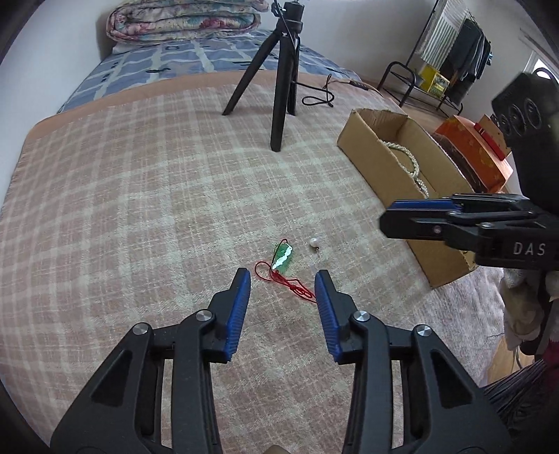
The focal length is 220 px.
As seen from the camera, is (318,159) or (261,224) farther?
(318,159)

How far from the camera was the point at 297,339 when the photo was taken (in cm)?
15.6

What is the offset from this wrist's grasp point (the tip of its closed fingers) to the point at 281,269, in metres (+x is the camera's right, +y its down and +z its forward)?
(0.001, 0.008, 0.052)

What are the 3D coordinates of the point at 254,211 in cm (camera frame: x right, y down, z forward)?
(-2.6, -1.0, 21.3)

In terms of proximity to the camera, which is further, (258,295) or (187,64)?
(187,64)

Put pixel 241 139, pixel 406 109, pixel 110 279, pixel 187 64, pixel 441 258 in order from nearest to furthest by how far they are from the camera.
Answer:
pixel 110 279
pixel 441 258
pixel 241 139
pixel 187 64
pixel 406 109

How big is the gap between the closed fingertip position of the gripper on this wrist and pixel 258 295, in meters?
0.051

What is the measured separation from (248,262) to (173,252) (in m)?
0.067

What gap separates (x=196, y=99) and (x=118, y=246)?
277 millimetres

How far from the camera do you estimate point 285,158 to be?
0.877ft

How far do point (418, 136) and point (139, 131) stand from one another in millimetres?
461

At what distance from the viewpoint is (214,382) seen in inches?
4.91

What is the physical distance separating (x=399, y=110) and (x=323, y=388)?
0.655m

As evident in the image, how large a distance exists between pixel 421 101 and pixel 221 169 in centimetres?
288.2

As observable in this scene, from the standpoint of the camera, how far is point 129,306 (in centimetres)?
13.5

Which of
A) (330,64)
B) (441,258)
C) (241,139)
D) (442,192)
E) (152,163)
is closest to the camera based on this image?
(441,258)

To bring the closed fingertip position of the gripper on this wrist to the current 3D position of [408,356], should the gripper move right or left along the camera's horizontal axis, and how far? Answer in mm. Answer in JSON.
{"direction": "right", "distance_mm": 50}

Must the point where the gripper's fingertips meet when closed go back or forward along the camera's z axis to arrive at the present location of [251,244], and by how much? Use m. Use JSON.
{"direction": "forward", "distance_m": 0.062}

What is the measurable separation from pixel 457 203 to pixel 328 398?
7.49 inches

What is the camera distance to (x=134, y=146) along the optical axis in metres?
0.225

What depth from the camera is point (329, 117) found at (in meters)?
0.356

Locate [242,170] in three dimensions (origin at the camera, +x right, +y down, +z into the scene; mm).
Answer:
(-44, -57, 240)

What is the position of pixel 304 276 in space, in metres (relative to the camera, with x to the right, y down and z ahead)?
(0.022, 0.050, 0.187)

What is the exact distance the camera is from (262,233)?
20.1cm

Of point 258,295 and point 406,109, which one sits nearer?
point 258,295

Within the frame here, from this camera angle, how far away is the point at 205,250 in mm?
180

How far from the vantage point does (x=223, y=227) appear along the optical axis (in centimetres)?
19.5
